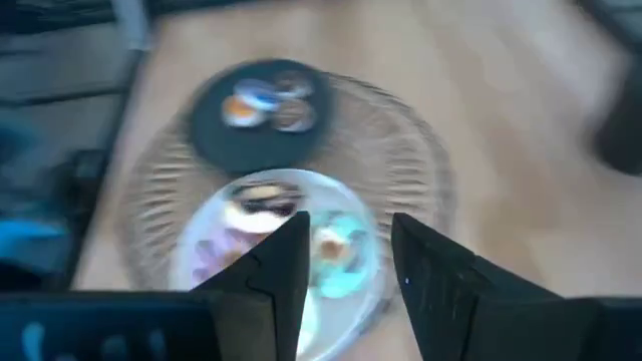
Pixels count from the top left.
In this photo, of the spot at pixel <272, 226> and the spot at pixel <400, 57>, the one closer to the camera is the spot at pixel <272, 226>.
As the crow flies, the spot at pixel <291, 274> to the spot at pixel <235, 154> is 33.5 centimetres.
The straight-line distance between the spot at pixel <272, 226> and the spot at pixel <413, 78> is 29.9 centimetres.
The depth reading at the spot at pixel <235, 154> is 39.5 centimetres.
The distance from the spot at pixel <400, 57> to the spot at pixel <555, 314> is 49.6 centimetres.
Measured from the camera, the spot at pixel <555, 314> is 4.3 centimetres away.
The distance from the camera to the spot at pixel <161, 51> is 55.0 centimetres.
